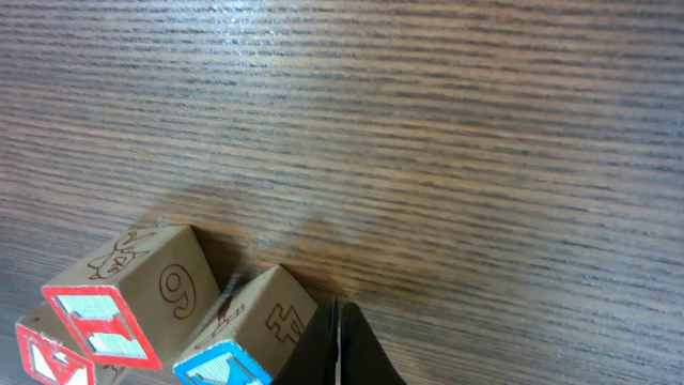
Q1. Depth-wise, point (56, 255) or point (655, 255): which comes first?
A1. point (655, 255)

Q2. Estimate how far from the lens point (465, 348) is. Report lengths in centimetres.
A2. approximately 10.4 cm

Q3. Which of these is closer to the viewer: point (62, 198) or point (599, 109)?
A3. point (599, 109)

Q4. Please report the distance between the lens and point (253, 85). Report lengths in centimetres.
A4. approximately 8.6 cm

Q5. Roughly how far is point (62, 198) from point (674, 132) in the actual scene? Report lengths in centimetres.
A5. approximately 17.5 cm

